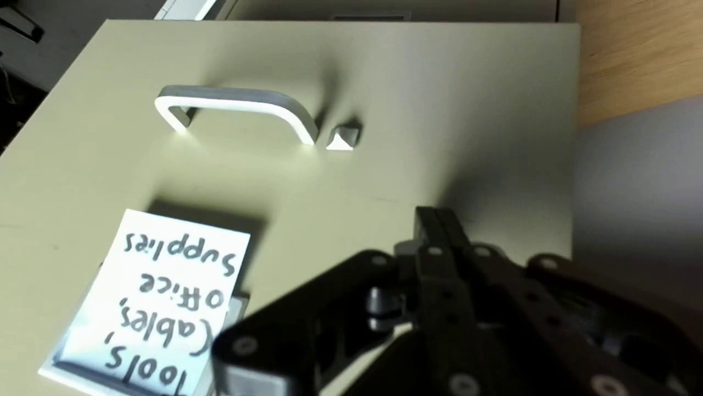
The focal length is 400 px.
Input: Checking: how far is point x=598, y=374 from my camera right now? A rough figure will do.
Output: 0.07 m
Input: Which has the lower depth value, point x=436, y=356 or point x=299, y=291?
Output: Point x=436, y=356
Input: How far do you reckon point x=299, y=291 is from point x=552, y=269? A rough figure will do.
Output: 0.07 m
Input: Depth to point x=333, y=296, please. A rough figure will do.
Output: 0.10 m
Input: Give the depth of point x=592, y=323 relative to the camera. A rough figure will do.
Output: 0.11 m
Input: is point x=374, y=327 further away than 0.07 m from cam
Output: Yes
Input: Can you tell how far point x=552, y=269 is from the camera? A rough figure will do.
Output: 0.12 m
